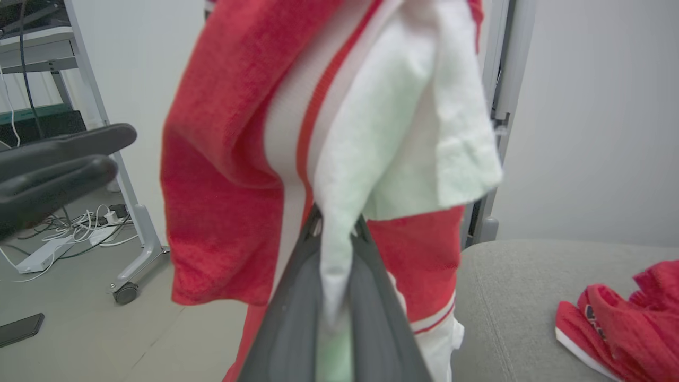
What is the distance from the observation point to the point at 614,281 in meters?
0.296

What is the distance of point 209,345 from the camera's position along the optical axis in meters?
0.639

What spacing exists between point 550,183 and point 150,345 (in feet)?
3.502

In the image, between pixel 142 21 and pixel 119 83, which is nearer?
pixel 142 21

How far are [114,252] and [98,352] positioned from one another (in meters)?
0.492

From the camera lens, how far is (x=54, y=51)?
0.788 m

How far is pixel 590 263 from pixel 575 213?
0.390 m

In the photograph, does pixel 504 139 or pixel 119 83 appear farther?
pixel 119 83

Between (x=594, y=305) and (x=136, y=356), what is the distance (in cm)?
88.0

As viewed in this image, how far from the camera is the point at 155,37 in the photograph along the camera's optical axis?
59.8cm

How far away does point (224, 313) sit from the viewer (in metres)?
0.725

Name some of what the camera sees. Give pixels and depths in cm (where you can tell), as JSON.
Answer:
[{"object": "dark phone", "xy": [22, 329]}, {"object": "caster", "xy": [127, 291], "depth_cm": 75.9}]

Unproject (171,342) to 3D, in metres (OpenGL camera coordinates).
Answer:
(-0.422, -0.390, -0.647)

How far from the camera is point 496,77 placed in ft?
1.752

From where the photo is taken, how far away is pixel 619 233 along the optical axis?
628 millimetres

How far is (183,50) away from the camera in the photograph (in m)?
0.601

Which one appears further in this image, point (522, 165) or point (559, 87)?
point (522, 165)

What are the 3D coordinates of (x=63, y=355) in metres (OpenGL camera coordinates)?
(-0.700, -0.423, -0.614)
